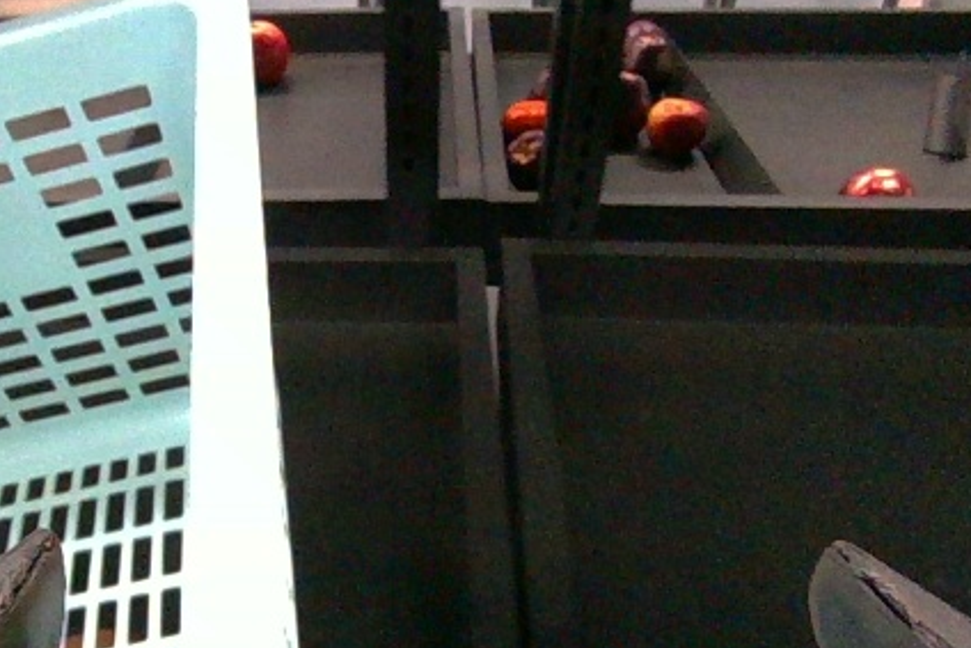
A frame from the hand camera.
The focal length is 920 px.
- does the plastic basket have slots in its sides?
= yes, lots of them
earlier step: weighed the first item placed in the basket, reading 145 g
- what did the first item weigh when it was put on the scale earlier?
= 145 g
- The gripper needs to line up with the basket near 88,58; what side-to-side move does that take, in cm? Count right as positive.
= -11
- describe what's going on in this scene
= a wrist camera looks out over several dark trays, with a pale teal slotted plastic basket on the left. the two nearest trays look empty, while the ones at the back hold some round red, orange and dark purple items that look like fruit. the tips of the gripper show at the bottom corners.
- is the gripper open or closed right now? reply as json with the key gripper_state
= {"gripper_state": "open"}
